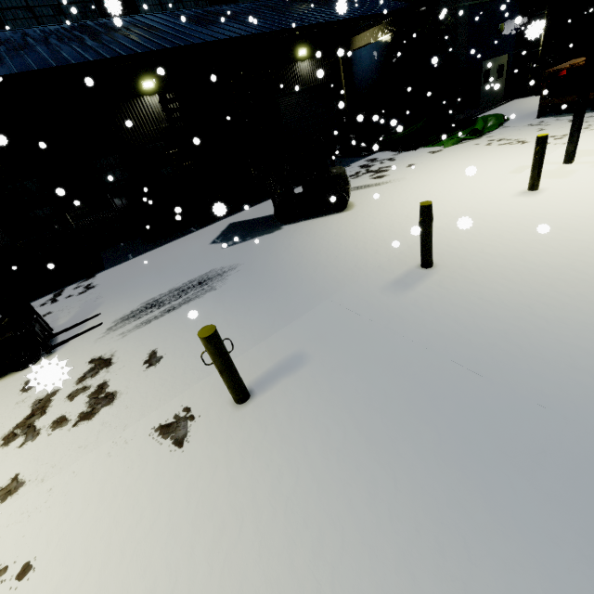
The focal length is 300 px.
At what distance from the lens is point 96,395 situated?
4.87 meters

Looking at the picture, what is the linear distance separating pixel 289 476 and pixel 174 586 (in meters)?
1.20

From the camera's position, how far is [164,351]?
17.9ft

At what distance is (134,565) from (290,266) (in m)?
5.57

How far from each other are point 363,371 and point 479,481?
5.09ft

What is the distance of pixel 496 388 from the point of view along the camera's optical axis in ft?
10.2

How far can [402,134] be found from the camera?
1627 cm

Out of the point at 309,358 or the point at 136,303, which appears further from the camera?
the point at 136,303

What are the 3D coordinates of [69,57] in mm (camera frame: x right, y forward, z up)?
(-6833, 8906, 7195)

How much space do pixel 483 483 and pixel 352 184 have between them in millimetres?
11198

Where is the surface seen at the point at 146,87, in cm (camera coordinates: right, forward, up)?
(-724, 1425, 1004)

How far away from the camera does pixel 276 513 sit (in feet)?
8.73

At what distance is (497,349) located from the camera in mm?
3523

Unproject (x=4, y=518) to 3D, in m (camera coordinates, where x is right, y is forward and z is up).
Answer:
(-3.23, 3.28, -2.44)

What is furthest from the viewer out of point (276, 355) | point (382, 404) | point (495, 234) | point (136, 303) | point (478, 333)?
point (136, 303)

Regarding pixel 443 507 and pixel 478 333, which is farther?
pixel 478 333

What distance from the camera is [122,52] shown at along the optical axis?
30.3 feet

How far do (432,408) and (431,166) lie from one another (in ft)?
35.3

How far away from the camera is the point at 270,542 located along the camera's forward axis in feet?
8.15

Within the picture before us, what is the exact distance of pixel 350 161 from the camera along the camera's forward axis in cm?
1584

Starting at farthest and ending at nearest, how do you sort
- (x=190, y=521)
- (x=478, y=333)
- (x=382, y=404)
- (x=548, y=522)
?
(x=478, y=333)
(x=382, y=404)
(x=190, y=521)
(x=548, y=522)

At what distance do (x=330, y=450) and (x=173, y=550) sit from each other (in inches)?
64.2

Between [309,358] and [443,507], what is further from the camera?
[309,358]
